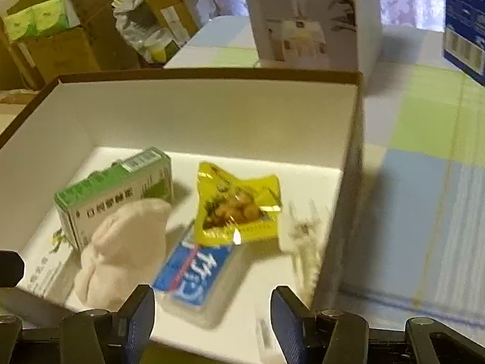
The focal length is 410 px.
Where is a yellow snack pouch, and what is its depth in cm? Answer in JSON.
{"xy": [239, 211], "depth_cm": 34.4}
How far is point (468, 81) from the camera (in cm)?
43.2
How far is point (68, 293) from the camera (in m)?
0.365
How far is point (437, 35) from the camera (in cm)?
51.2
